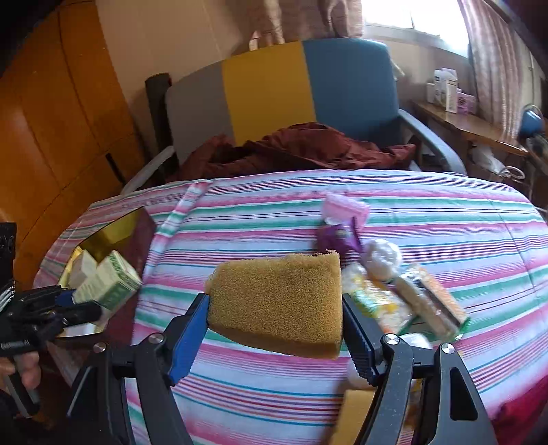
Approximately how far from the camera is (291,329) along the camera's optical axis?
9.0 centimetres

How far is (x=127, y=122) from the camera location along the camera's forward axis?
3.557 ft

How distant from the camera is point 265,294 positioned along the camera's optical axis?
104 millimetres

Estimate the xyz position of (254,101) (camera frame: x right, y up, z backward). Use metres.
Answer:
(-0.078, 0.603, -0.777)

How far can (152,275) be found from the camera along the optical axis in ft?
1.006

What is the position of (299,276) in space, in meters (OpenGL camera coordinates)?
(0.013, -0.018, -0.103)

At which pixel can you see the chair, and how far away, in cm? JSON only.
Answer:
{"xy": [308, 96], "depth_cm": 71.6}

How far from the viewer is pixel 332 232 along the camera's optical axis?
0.253 meters

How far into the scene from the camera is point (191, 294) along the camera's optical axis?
264 mm

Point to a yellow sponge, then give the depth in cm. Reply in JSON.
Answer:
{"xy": [281, 301], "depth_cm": 9.9}

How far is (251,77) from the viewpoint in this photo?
2.352 ft

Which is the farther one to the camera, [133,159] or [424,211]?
[133,159]

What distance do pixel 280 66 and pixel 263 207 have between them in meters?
0.742

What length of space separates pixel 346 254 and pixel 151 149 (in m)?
1.667

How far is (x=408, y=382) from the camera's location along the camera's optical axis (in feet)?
0.154

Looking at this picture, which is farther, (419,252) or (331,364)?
(419,252)

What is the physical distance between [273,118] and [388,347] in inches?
36.74

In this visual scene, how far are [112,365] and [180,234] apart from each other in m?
0.327
